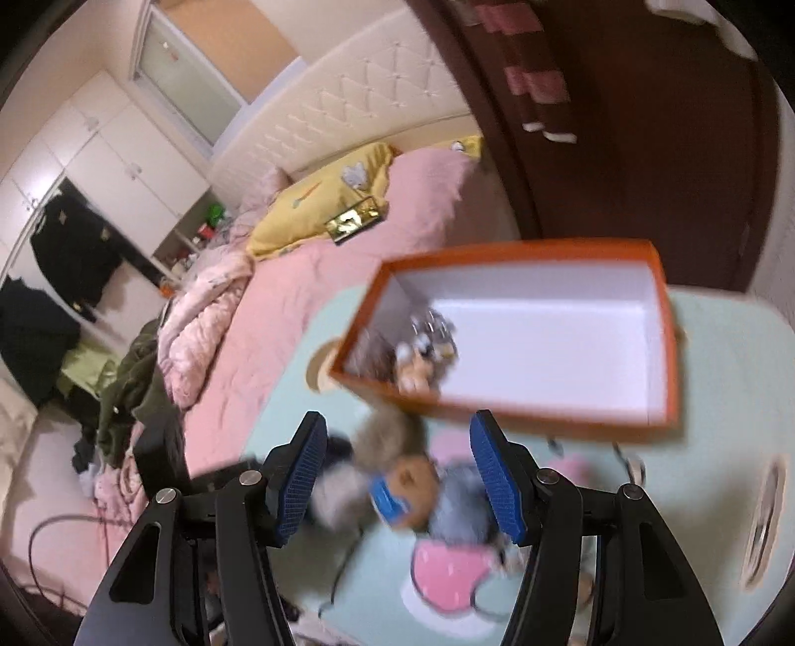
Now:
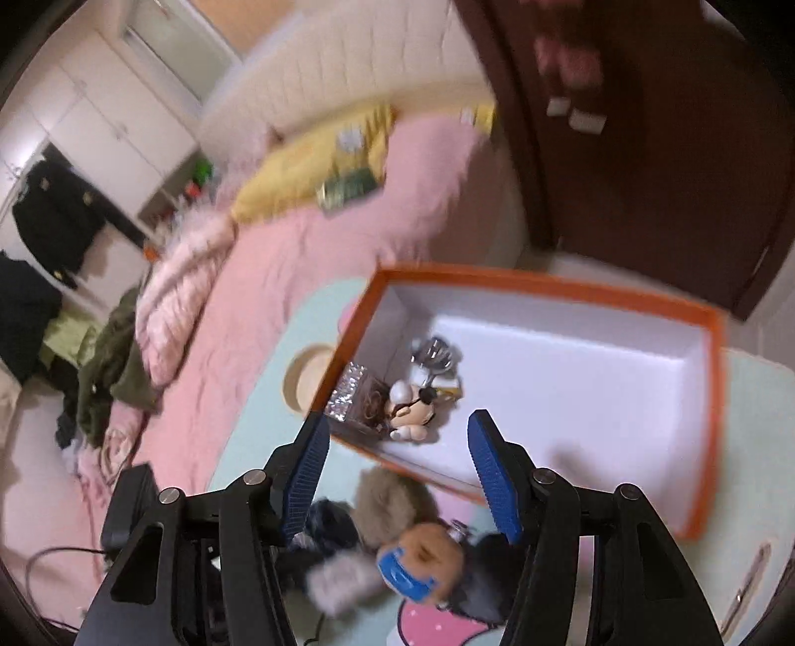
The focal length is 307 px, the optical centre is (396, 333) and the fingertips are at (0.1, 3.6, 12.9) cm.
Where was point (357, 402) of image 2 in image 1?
[368, 365]
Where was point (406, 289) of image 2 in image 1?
[407, 278]
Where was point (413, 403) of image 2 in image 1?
[416, 362]
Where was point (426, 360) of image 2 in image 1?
[426, 330]
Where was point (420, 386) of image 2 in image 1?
[422, 350]
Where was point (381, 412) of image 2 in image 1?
[389, 371]
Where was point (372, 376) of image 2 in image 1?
[381, 342]
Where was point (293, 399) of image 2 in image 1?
[314, 383]
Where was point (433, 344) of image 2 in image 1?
[431, 318]
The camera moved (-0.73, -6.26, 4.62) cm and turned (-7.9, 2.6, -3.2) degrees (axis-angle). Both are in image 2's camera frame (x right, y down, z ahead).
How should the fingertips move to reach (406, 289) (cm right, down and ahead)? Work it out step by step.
Same point in image 1: (407, 278)
Lens distortion: small
With the camera's turn undone = (407, 278) rotated by (7.9, -2.6, 3.2) degrees = (398, 233)
Shift in y = 233 − 289 = -56 px
Pixels from centre = 233 − 333 = -100 px
Depth = (focal length × move down − pixels from centre × move ahead) ÷ shift = (307 × (-6.26) − (-100) × 4.62) ÷ (-56) = (-1921.82 − (-462)) ÷ (-56) = -1459.82 ÷ (-56) = 26.1 cm
Right of the camera = (x − centre x) × depth ÷ focal length = (406 − 396) × 26.1 ÷ 307 = 0.9 cm
Down from the camera = (y − centre y) × depth ÷ focal length = (289 − 333) × 26.1 ÷ 307 = -3.7 cm
From the fingertips = (right, down, depth) − fingertips = (0.9, -3.7, 26.1) − (0.1, 3.6, 12.9) = (0.8, -7.3, 13.2) cm
Is that point where the fingertips would close? no
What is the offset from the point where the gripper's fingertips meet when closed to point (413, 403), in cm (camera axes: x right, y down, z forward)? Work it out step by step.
Same point in image 1: (416, 362)
Lens distortion: small
With the camera's turn undone = (416, 362) rotated by (7.9, -2.6, 3.2) degrees = (402, 320)
Shift in y = 320 − 403 = -83 px
Pixels from centre = 320 − 333 = -13 px
Depth = (focal length × move down − pixels from centre × move ahead) ÷ shift = (307 × (-6.26) − (-13) × 4.62) ÷ (-83) = (-1921.82 − (-60.06)) ÷ (-83) = -1861.76 ÷ (-83) = 22.4 cm
Right of the camera = (x − centre x) × depth ÷ focal length = (413 − 396) × 22.4 ÷ 307 = 1.2 cm
Down from the camera = (y − centre y) × depth ÷ focal length = (403 − 333) × 22.4 ÷ 307 = 5.1 cm
From the fingertips = (right, down, depth) − fingertips = (1.2, 5.1, 22.4) − (0.1, 3.6, 12.9) = (1.1, 1.5, 9.5) cm
Is that point where the fingertips would close? no
